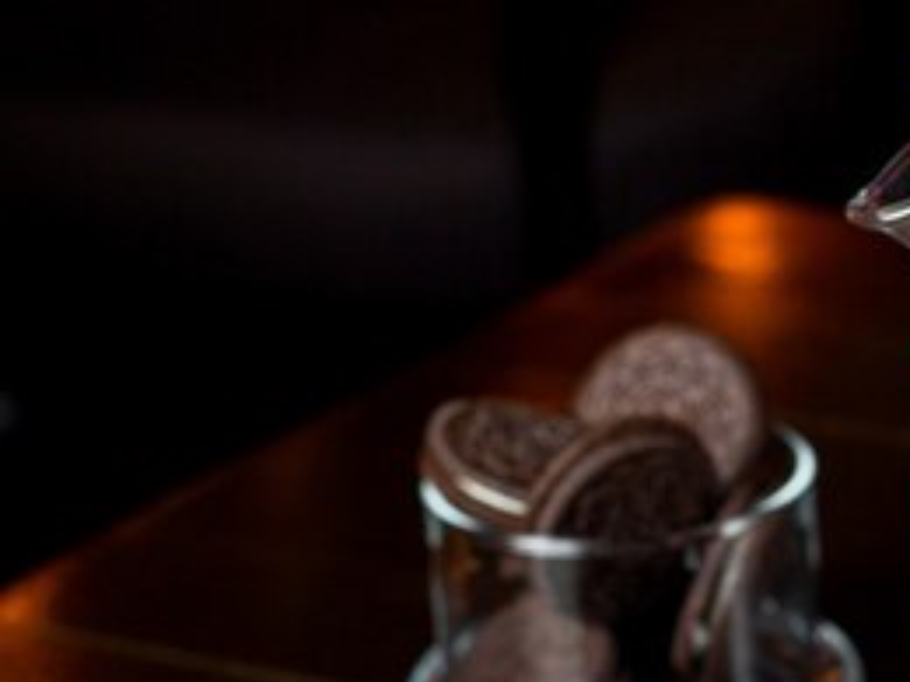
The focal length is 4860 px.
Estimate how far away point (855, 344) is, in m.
1.232
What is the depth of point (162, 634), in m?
1.067
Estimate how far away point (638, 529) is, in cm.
97.2
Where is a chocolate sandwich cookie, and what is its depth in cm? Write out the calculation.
Pixel: (628, 512)
Opposite edges: (607, 624), (645, 417)
Apparent size = √((645 - 607)² + (624 - 417)²) = 210 px
True size ≈ 4.2 cm
Depth = focal length × true size / apparent size = 4860 × 4.2 / 210 = 97.2 cm
